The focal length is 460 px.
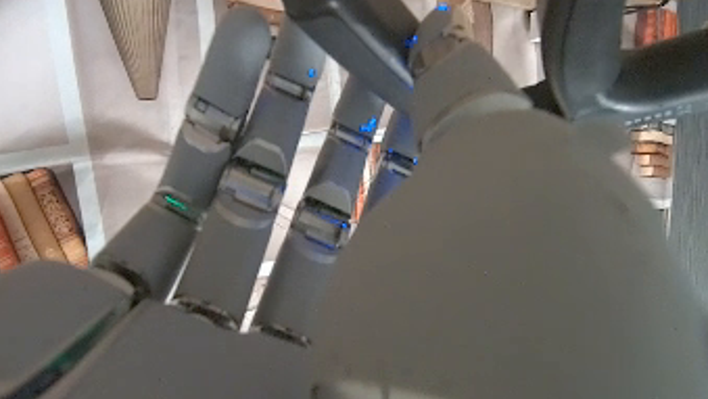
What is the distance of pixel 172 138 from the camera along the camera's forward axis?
52.5cm

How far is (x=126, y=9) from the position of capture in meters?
0.480

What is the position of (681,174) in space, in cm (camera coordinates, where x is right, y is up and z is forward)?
(115.6, 7.6, 176.3)

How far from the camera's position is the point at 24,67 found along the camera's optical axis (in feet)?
1.440

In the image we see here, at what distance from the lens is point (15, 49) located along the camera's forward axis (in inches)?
16.97

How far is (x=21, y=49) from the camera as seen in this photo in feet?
1.424

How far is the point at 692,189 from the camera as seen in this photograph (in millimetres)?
1746

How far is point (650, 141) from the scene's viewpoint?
3.088 feet

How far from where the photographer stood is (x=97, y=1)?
46.4cm

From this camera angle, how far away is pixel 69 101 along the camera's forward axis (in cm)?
47.2

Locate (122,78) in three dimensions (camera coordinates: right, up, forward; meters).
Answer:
(-0.254, 0.121, 0.494)
